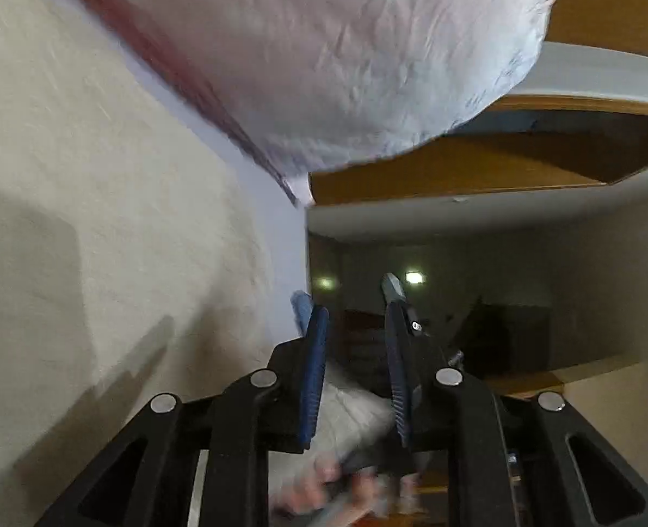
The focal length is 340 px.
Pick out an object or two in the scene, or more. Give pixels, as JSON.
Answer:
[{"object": "cream knit garment", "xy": [67, 181]}]

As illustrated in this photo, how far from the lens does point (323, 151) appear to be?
0.967 feet

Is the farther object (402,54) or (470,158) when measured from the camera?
(470,158)

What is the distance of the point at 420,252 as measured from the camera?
10.743 ft

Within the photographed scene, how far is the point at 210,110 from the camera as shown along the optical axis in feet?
0.699

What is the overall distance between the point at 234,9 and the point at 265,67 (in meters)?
0.046

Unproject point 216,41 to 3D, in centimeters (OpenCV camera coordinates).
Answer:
(-5.9, -11.2, 13.9)

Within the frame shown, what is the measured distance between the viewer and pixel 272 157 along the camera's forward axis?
306 millimetres

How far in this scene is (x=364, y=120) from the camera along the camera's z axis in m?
0.236

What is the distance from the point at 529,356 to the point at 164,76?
3731 mm

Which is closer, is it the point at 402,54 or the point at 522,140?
the point at 402,54

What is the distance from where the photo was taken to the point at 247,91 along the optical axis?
0.613 feet

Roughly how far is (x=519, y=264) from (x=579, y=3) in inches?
126.13

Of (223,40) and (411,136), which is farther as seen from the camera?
(411,136)

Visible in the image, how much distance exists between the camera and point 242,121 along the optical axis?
0.232 meters

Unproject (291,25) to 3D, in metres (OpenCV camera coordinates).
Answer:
(-0.019, -0.118, 0.137)

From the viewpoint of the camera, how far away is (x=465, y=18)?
148mm

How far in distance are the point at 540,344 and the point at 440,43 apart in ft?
11.862
